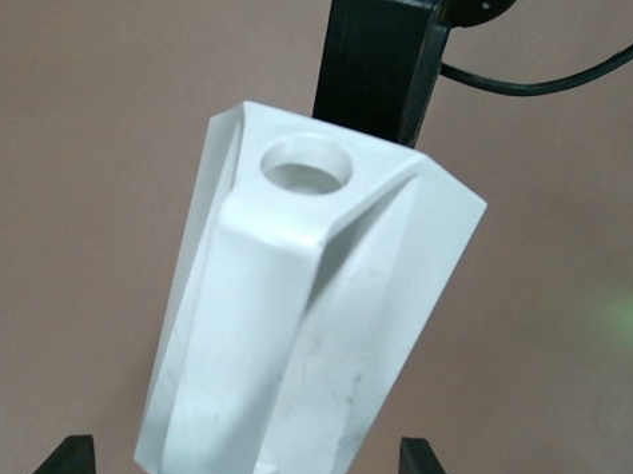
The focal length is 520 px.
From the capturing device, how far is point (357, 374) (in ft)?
0.426

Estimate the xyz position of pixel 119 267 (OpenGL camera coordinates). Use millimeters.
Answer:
(-224, -35, -571)

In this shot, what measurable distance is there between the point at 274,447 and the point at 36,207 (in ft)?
1.762

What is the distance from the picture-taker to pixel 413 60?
18.7cm

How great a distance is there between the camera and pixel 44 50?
604mm

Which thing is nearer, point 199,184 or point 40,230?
point 199,184

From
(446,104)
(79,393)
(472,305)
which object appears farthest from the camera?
(446,104)

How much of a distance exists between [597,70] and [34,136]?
56.0cm

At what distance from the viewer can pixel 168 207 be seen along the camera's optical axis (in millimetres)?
597

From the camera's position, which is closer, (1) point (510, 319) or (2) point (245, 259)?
(2) point (245, 259)

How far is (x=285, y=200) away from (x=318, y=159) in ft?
0.064

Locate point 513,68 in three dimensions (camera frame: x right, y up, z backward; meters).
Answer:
(0.264, 0.225, -0.731)

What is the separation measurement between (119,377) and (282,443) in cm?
47.3

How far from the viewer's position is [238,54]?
65.5 centimetres

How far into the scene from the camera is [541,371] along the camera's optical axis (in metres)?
0.653

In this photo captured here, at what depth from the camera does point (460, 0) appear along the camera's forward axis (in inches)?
8.04

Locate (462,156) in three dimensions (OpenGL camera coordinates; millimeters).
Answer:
(187, 102, -691)

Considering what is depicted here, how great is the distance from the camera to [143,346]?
559mm

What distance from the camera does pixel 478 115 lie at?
70.9 cm

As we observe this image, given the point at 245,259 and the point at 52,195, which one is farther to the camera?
the point at 52,195

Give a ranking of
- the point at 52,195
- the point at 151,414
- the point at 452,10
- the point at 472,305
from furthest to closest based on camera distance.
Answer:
the point at 472,305 > the point at 52,195 > the point at 452,10 > the point at 151,414

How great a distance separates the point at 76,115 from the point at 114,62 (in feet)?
0.265

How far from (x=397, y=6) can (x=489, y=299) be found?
535 mm
